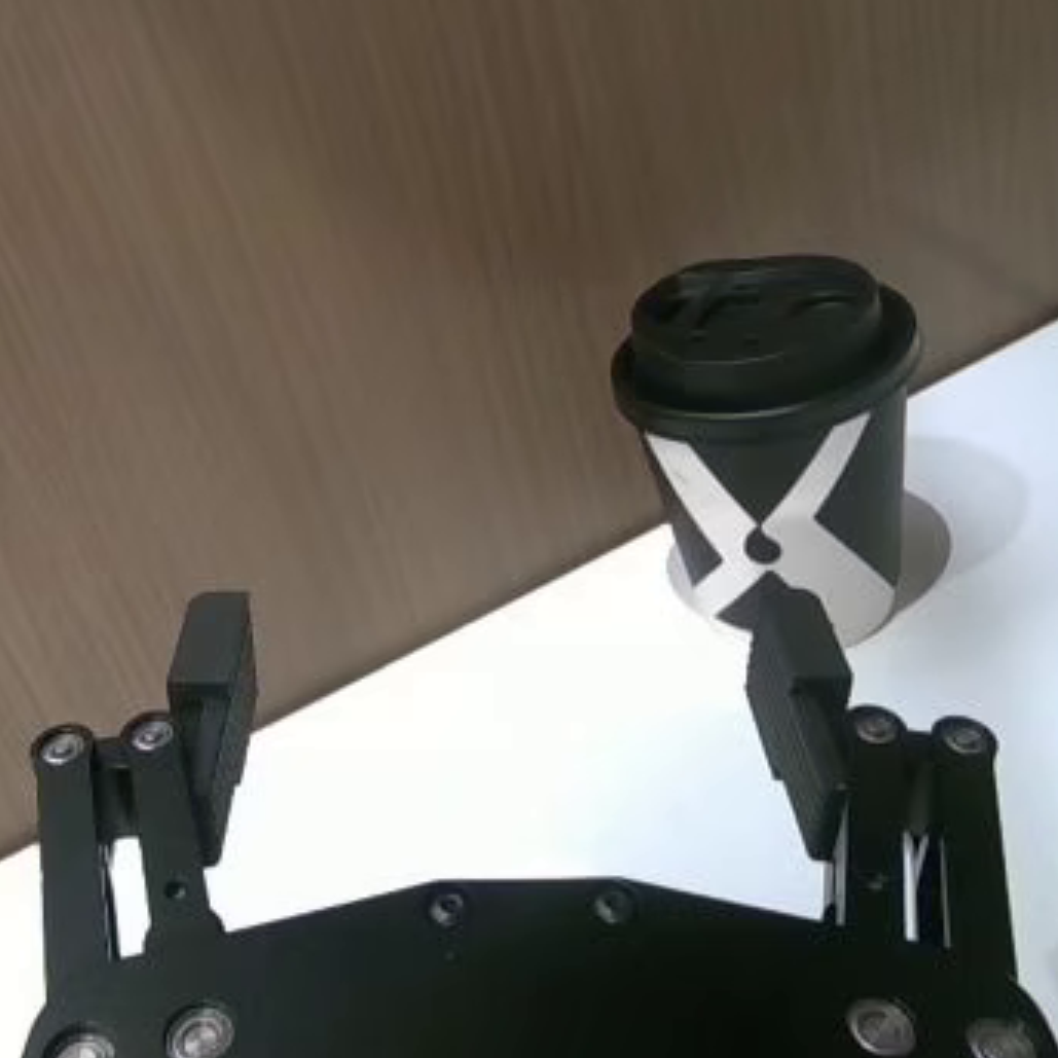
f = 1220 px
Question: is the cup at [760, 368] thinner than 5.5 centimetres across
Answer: No.

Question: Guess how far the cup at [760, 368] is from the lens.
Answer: Approximately 33.0 centimetres.

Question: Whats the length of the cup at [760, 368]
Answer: Approximately 11.7 centimetres.

